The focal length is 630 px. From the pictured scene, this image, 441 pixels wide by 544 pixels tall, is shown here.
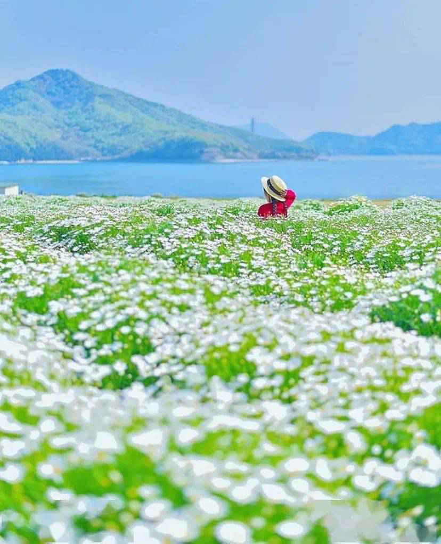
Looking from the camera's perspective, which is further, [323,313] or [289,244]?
[289,244]

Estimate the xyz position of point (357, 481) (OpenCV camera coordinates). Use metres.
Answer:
(0.99, 1.51, 4.55)

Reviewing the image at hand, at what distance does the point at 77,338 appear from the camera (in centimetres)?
800

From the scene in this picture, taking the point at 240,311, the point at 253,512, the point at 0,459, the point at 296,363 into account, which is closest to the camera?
the point at 253,512

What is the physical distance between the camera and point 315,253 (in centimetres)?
1484

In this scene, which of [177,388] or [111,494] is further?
[177,388]

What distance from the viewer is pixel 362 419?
5.35 m

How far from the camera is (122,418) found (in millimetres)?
5172

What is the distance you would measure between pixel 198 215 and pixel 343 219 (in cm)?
636

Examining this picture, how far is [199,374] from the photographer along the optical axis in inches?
267

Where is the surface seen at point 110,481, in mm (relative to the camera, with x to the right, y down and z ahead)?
(-748, 1430, 4305)

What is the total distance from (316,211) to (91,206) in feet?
32.4

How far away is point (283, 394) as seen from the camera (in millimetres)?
6266

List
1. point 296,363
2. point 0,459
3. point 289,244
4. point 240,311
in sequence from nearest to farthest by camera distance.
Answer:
point 0,459
point 296,363
point 240,311
point 289,244

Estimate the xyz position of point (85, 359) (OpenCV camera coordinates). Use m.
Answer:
(-1.70, 1.10, 7.96)

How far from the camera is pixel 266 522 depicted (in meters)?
3.90

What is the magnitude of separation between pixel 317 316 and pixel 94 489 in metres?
4.60

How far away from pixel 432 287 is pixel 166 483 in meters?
5.96

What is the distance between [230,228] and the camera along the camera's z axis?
624 inches

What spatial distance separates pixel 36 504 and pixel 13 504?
7.8 inches

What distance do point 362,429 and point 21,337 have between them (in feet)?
15.5

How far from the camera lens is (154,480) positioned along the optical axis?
14.0 feet

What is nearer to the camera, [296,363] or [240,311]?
[296,363]
